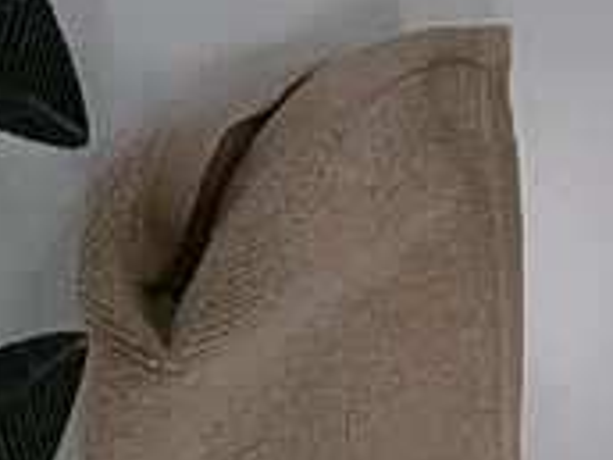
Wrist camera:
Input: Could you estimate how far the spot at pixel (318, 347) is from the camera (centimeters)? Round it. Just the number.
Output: 27
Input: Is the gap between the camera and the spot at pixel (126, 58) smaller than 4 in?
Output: No
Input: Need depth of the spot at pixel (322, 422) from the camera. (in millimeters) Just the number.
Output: 287
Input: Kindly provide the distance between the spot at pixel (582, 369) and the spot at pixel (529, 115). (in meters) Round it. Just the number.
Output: 0.13
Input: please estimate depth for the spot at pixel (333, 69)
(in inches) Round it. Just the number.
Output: 9
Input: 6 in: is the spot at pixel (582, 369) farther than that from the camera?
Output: Yes
